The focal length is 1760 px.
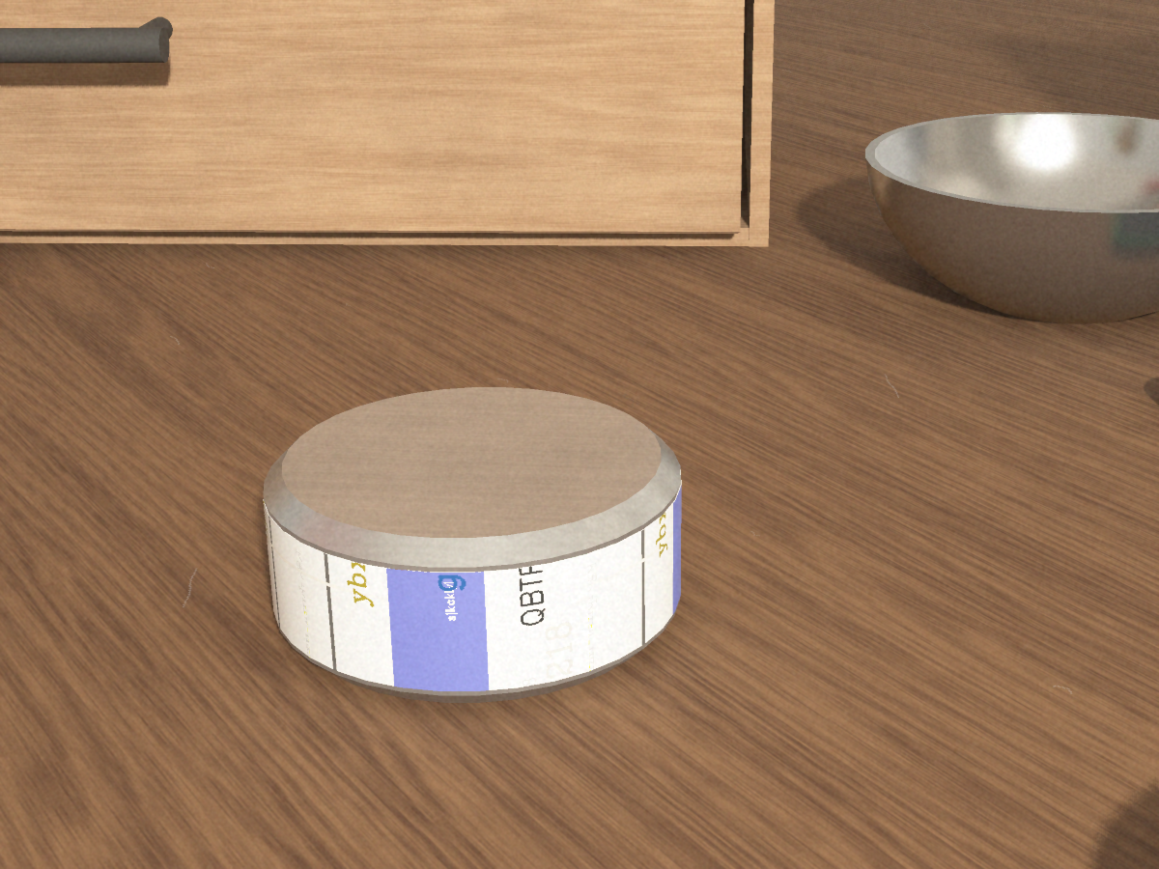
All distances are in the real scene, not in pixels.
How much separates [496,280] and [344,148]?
7.2 centimetres

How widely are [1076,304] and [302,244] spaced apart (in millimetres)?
269

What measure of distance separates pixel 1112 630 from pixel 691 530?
0.096 m

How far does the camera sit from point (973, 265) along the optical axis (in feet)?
1.674

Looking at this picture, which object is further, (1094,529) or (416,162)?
(416,162)

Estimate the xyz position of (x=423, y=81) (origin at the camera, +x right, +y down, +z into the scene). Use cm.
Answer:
(-5.2, -11.8, 58.7)

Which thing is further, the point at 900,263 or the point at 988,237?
the point at 900,263

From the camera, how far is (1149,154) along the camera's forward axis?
23.03 inches

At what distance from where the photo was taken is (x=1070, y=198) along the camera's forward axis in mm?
594

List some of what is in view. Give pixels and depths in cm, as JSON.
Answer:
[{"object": "can", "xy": [474, 543], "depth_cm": 32.2}]

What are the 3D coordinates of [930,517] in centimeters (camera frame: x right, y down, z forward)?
(8.2, 1.9, 40.9)

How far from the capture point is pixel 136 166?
1.987 feet

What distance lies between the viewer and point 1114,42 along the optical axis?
954 millimetres

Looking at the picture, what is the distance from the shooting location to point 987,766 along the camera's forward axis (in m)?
0.313

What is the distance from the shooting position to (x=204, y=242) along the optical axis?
627 millimetres

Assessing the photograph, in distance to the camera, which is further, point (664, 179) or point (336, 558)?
point (664, 179)

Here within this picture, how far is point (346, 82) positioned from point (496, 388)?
0.232 metres

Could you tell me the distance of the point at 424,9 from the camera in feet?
1.895
